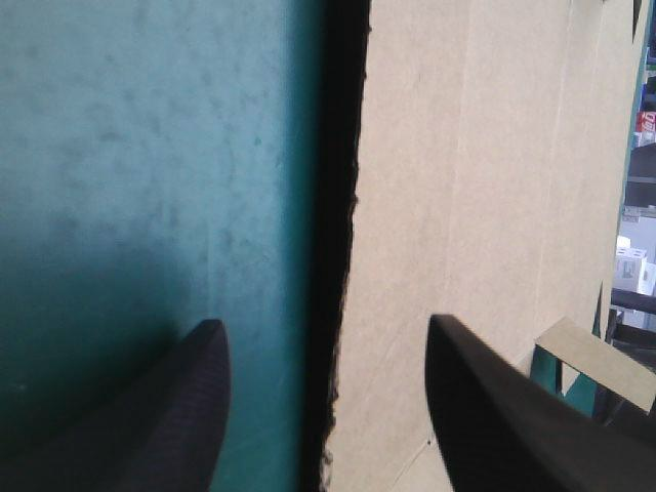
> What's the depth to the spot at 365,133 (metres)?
roughly 0.17 metres
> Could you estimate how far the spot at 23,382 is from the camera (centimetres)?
roughly 9 centimetres
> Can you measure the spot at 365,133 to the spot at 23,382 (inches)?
roughly 5 inches
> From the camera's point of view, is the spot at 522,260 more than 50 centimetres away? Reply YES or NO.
NO
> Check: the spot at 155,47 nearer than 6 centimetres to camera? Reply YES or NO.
NO
